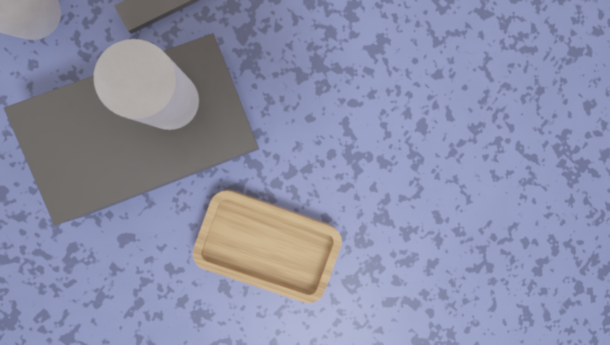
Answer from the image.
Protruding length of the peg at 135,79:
62 mm
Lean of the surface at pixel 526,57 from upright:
90°
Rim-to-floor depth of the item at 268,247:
8 mm
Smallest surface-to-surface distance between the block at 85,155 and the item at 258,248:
18 mm
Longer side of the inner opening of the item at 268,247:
83 mm
